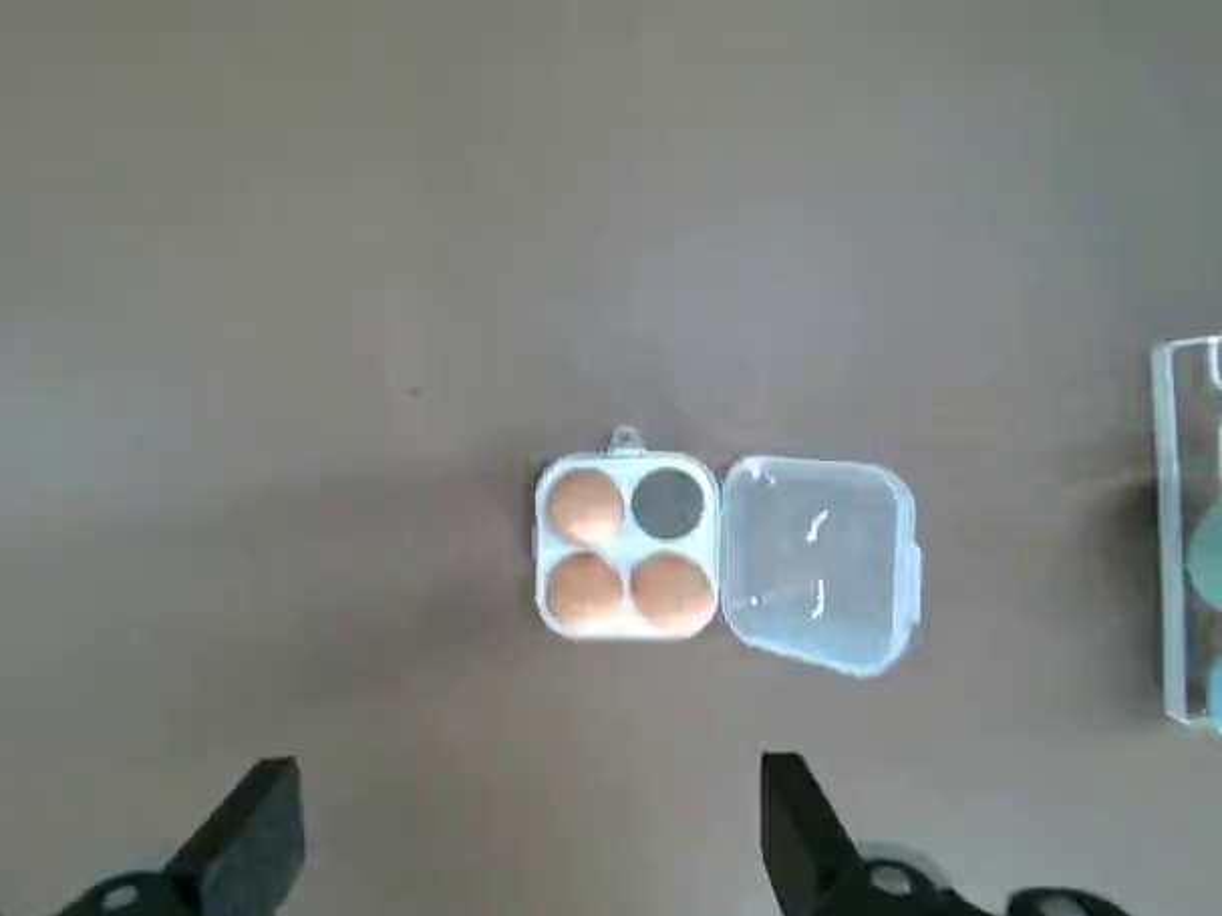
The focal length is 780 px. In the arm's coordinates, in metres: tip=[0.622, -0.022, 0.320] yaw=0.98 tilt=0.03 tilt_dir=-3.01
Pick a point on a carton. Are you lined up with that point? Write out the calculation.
Carton: at (719, 554)
Spot straight below the gripper: (575, 540)
Gap right in the picture ≈ 0.080 m
Gap up in the picture ≈ -0.011 m
Picture right, in the arm's axes = (cos(yaw), sin(yaw)) = (cos(0.98), sin(0.98)) = (0.557, 0.830)
Picture up, in the arm's axes = (-sin(yaw), cos(yaw)) = (-0.830, 0.557)
Move = gap right × picture right + gap up × picture up = 0.080 × (0.557, 0.830) + (-0.011) × (-0.830, 0.557) = (0.054, 0.060) m
Goal = tip + move = (0.622, -0.022) + (0.054, 0.060) = (0.676, 0.038) m
Length of the move = √(0.054² + 0.060²) = 0.081 m
Lined up (within 0.02 m)? 0.081 ≥ 0.02, so no
